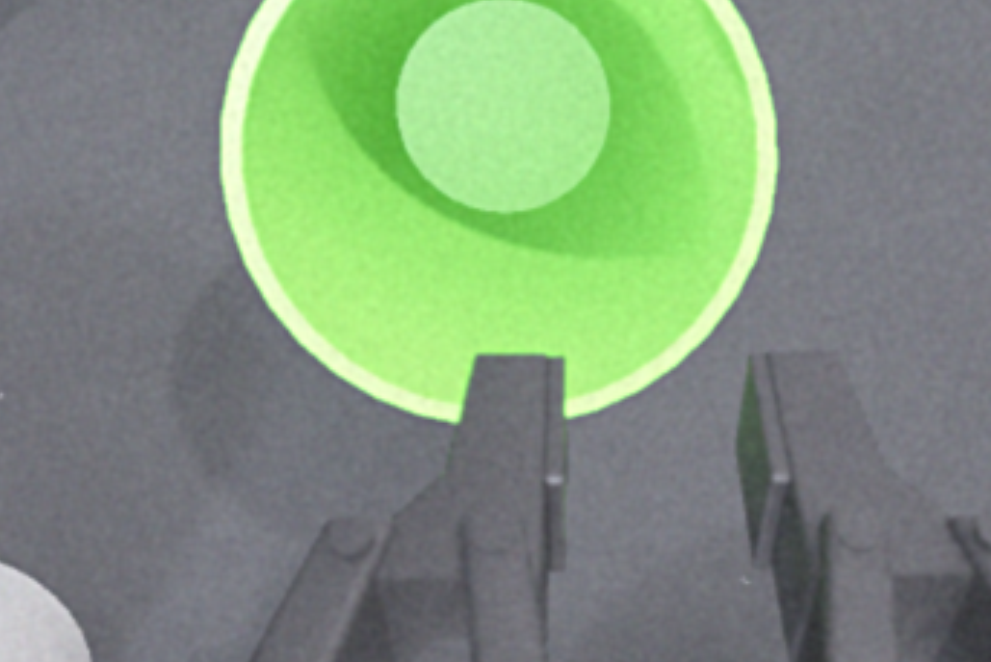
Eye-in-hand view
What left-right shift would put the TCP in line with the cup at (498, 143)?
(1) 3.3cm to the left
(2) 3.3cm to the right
1
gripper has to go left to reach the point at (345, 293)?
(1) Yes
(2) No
1
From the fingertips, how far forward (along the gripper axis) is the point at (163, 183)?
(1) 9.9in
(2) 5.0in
2
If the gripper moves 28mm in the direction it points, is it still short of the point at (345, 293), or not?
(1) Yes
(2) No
1
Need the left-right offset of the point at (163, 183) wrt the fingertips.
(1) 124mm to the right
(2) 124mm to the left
2
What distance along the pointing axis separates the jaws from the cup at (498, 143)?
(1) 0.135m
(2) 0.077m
1
